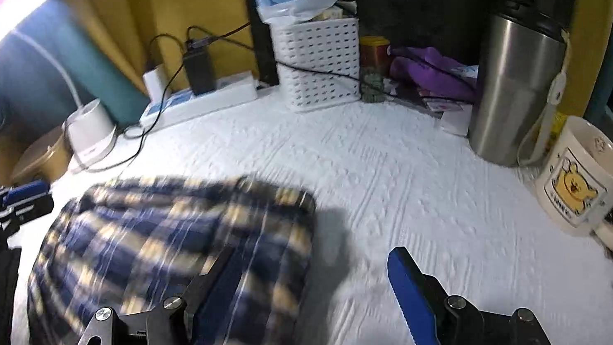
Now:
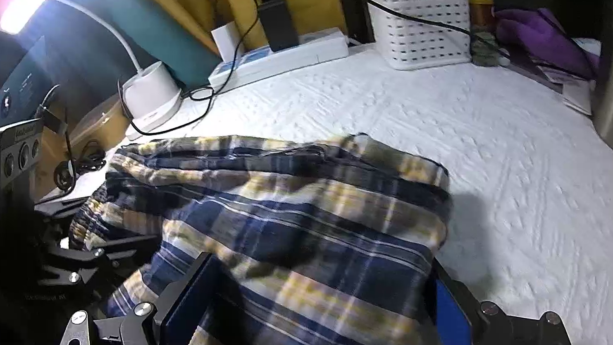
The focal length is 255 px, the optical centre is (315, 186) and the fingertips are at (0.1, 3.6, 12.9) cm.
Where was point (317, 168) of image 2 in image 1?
[220, 198]
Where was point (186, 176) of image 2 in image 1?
[130, 201]
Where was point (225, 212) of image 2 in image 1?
[160, 225]
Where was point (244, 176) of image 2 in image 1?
[171, 201]
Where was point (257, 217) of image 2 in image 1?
[182, 228]
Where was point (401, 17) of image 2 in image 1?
[297, 70]
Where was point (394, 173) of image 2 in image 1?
[271, 199]
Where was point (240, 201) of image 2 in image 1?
[170, 218]
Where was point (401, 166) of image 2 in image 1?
[275, 195]
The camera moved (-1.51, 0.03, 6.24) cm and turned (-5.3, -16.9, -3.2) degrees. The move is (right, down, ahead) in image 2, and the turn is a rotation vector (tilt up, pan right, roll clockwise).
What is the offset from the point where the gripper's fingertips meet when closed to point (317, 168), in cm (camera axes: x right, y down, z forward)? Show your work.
In image 1: (220, 198)
Lens distortion: too large to triangulate
Estimated depth ≈ 11.9 cm
Right of the camera = (x - centre x) · depth / focal length = (317 - 315) · 11.9 / 255 = 0.1 cm
Down from the camera = (y - centre y) · depth / focal length = (168 - 186) · 11.9 / 255 = -0.8 cm
Offset = (right, down, depth) - fingertips = (0.1, -0.8, 11.9) - (0.1, 3.6, 12.9) = (0.0, -4.4, -1.0) cm
Would the fingertips close on that exact spot? no
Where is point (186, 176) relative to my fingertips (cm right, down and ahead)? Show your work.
In image 1: (130, 201)
Lens distortion: too large to triangulate
Estimated depth ≈ 13.6 cm
Right of the camera ≈ -7.6 cm
Down from the camera ≈ -0.6 cm
Offset = (right, down, depth) - fingertips = (-7.6, -0.6, 13.6) - (0.1, 3.6, 12.9) = (-7.7, -4.2, 0.7) cm
Would the fingertips close on that exact spot? no
